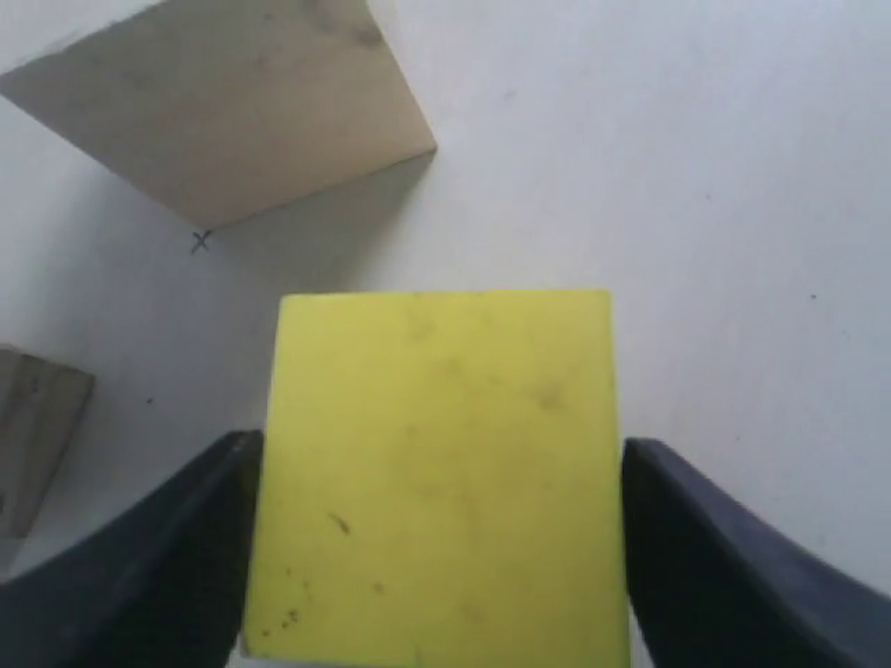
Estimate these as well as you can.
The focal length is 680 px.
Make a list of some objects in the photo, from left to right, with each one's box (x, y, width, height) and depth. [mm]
wooden block: [0, 0, 434, 228], 170 mm
wooden block: [0, 348, 95, 189], 196 mm

